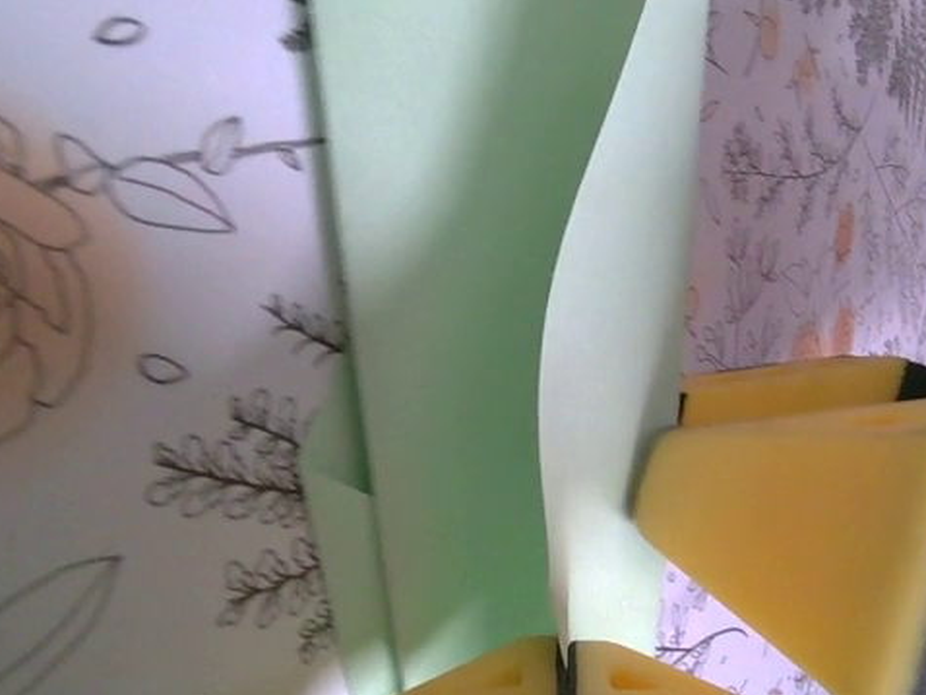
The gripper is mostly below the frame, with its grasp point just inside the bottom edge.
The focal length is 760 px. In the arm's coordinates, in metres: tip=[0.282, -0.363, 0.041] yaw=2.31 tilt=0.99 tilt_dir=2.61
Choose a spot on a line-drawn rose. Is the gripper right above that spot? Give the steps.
Line-drawn rose: at (8, 295)
Spot straight below the gripper: (444, 633)
Error right in the image ≈ -0.045 m
Error up in the image ≈ 0.050 m
Image right, in the arm's axes = (cos(yaw), sin(yaw)) = (cos(2.31), sin(2.31)) = (-0.674, 0.739)
Image up, in the arm's axes = (-sin(yaw), cos(yaw)) = (-0.739, -0.674)
Move = error right × image right + error up × image up = -0.045 × (-0.674, 0.739) + 0.050 × (-0.739, -0.674) = (-0.007, -0.067) m
Goal = tip + move = (0.282, -0.363) + (-0.007, -0.067) = (0.275, -0.430) m
Length of the move = √((-0.007)² + (-0.067)²) = 0.067 m
Lined up (within 0.02 m)? 0.067 ≥ 0.02, so no
